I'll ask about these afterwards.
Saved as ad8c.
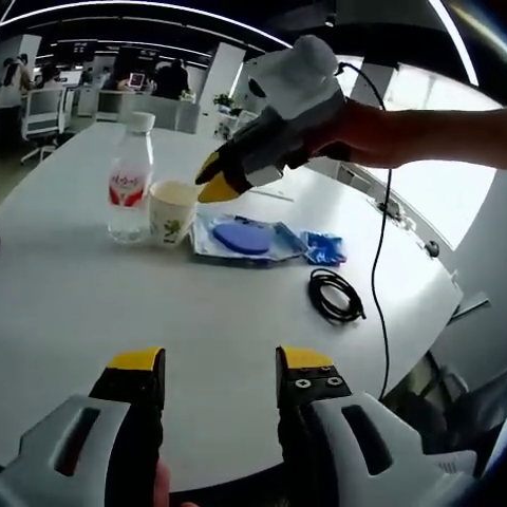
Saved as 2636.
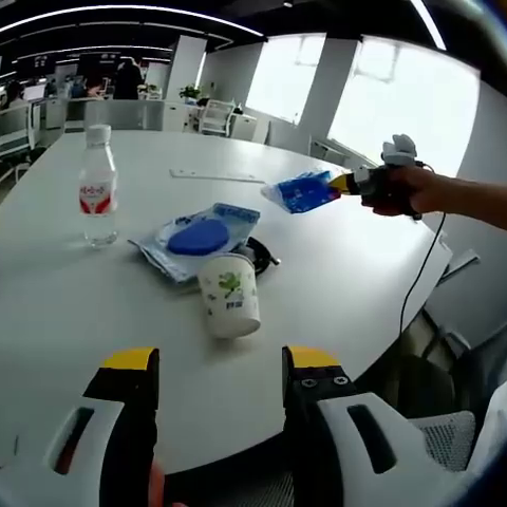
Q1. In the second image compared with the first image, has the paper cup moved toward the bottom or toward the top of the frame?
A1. Toward the bottom

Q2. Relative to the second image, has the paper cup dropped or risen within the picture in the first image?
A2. Risen

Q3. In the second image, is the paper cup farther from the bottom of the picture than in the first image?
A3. No

